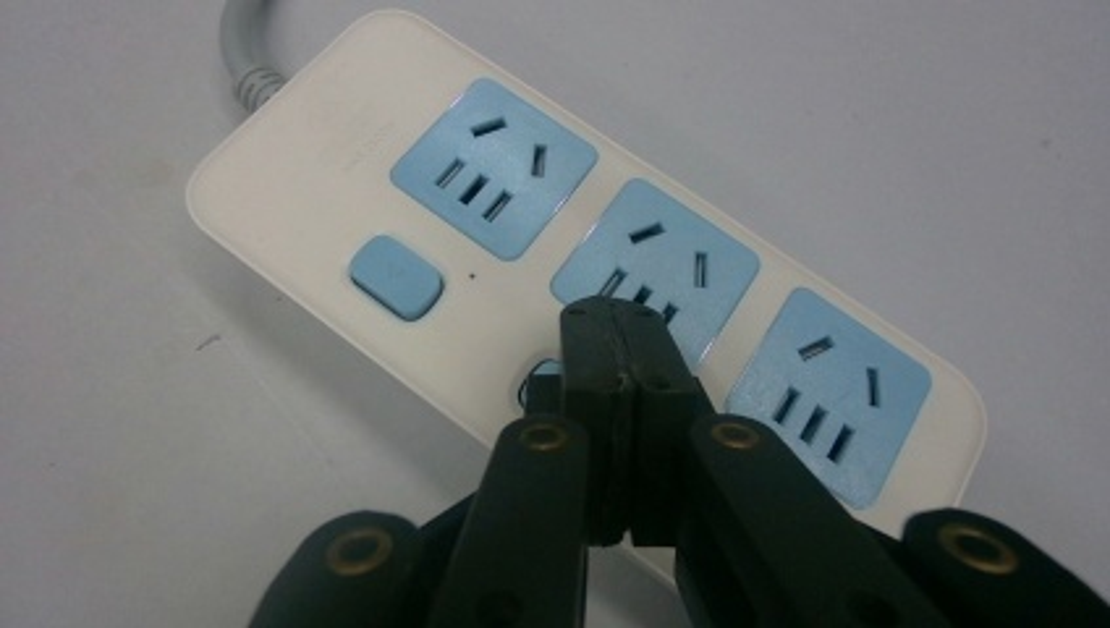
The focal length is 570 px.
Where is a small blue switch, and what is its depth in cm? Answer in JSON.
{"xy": [396, 276], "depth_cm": 11.4}
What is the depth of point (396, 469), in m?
0.132
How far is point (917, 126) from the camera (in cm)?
17.4
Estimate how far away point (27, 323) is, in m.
0.135
